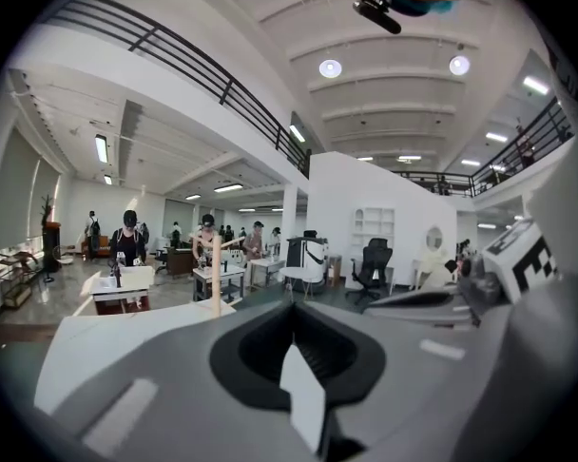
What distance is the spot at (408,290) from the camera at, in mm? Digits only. 2666
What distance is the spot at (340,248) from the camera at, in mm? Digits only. 3643
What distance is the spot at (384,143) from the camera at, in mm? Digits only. 5673
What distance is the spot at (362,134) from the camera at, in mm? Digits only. 5436
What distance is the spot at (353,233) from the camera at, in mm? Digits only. 3423
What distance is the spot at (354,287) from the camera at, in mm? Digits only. 2928
